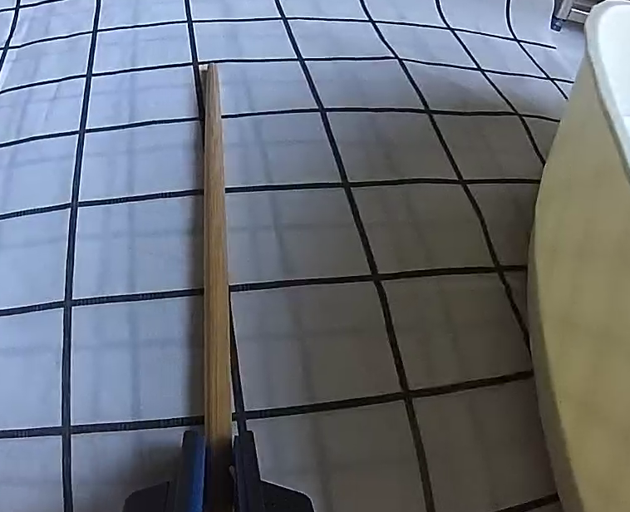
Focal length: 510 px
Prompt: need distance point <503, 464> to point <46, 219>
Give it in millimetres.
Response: They're about 163 mm apart.

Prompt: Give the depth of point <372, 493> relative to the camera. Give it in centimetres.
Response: 12.2 cm.

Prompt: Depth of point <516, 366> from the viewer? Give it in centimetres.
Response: Point <516, 366> sits about 15.0 cm away.

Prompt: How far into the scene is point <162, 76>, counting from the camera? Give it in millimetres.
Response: The depth is 204 mm.

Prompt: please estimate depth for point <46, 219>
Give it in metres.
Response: It's roughly 0.155 m from the lens.

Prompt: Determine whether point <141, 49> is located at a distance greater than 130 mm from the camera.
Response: yes

